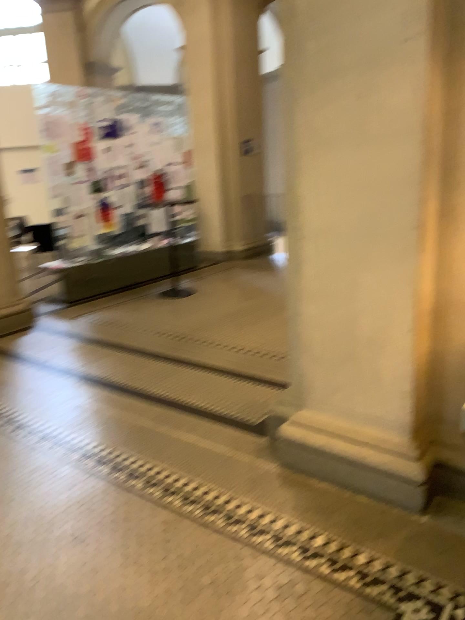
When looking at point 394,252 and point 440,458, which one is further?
point 440,458

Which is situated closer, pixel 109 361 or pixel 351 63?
pixel 351 63

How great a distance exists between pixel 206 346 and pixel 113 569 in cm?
255

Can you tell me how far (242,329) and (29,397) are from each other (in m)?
2.01

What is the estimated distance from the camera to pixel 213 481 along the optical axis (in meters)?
2.53

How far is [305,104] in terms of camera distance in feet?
7.02

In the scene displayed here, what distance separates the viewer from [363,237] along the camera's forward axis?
84.3 inches

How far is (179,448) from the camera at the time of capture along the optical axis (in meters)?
2.85

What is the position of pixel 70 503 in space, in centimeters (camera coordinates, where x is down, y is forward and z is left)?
(92, 243, 76)

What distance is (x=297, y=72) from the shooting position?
213 centimetres

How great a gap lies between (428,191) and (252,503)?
155 centimetres

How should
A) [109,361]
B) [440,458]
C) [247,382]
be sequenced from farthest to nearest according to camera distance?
[109,361], [247,382], [440,458]

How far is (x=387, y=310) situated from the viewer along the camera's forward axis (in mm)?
2156

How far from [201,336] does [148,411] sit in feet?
4.88

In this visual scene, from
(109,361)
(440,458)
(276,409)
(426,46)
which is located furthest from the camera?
(109,361)

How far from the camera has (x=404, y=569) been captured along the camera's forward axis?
1.93m

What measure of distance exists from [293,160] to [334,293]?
607 millimetres

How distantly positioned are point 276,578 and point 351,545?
35cm

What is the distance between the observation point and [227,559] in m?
2.03

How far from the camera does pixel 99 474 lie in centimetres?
264

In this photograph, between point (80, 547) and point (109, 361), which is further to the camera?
point (109, 361)

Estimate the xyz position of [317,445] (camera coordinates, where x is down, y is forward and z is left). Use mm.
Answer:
(645, 2432, -393)

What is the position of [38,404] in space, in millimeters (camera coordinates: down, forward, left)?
(648, 3486, 1310)
